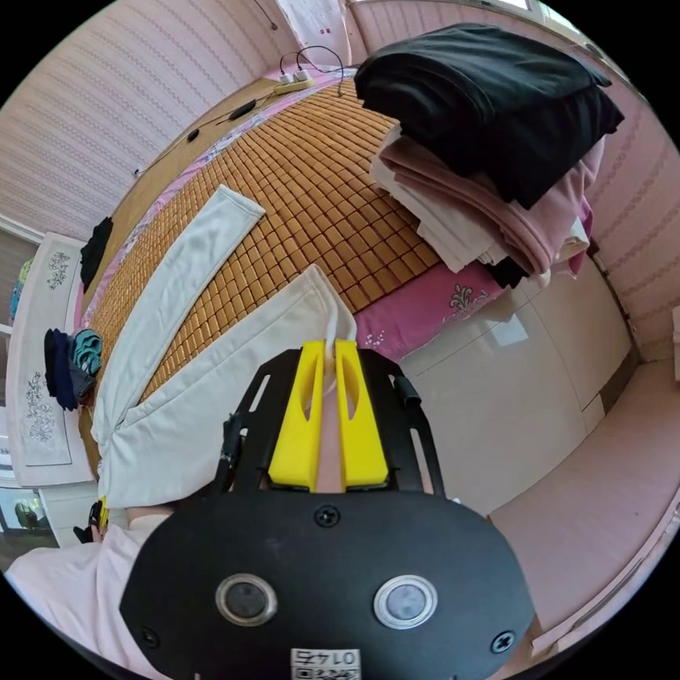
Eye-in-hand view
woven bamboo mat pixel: (319, 183)
